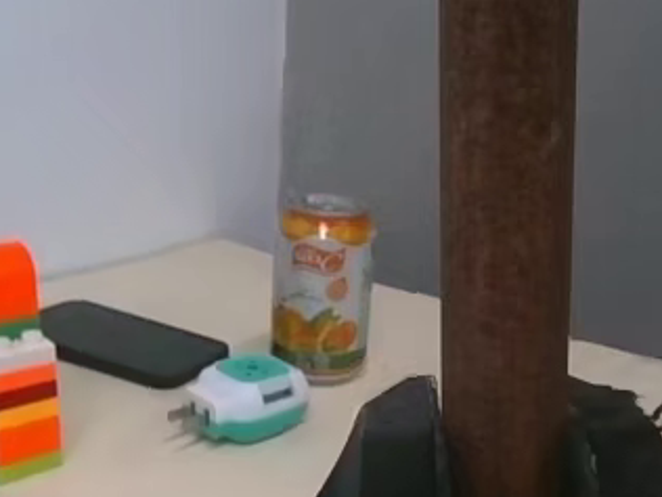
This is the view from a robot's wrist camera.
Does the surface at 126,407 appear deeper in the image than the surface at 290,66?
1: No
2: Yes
1
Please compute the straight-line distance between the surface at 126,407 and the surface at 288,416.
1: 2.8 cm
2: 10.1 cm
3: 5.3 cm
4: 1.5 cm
2
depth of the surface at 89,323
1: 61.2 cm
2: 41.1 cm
1
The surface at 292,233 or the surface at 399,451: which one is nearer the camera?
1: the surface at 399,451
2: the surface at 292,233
1
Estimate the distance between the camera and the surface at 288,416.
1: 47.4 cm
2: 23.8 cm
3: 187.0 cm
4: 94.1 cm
1
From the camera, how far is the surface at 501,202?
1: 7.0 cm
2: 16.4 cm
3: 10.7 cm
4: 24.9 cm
1
